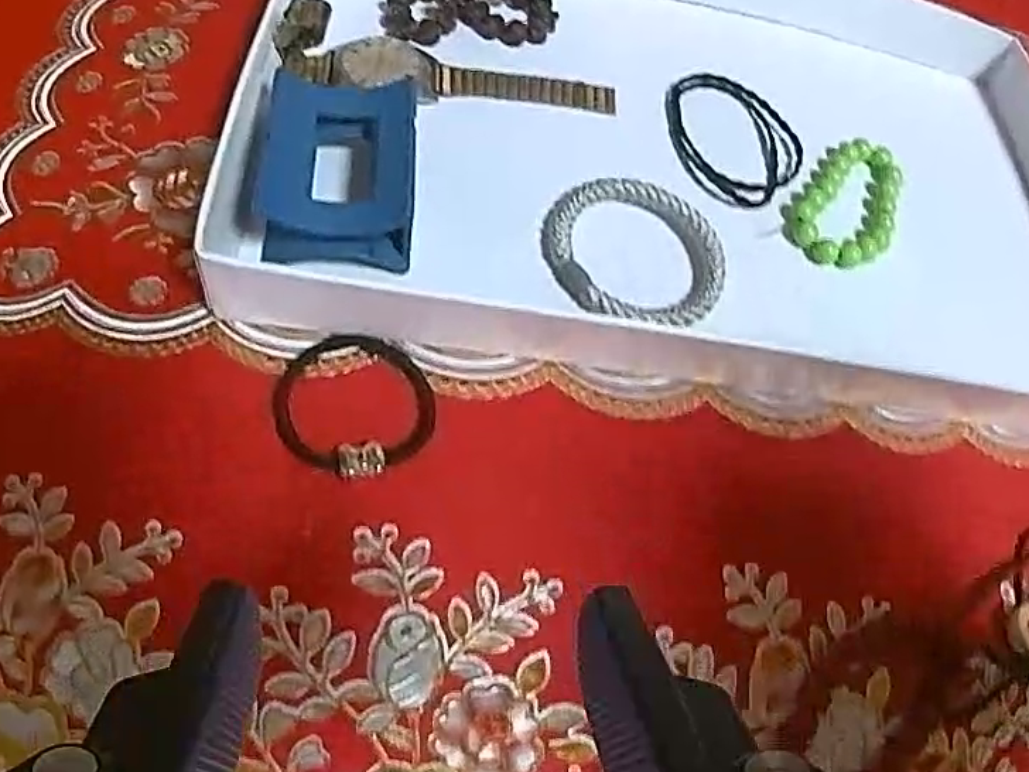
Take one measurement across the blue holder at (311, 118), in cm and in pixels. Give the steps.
Actual size ≈ 4.8 cm
Edges: (254, 164), (413, 178)
Apparent size = √((413 - 254)² + (178 - 164)²) = 160 px
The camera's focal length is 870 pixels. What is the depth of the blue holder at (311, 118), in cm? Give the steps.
Depth = focal length · actual size / apparent size = 870 · 4.8 / 160 = 26.1 cm
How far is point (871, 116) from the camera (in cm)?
32.7
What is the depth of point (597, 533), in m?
0.237
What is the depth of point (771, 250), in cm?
28.3
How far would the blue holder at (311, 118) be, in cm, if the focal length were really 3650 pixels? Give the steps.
Depth = focal length · actual size / apparent size = 3650 · 4.8 / 160 = 109.5 cm
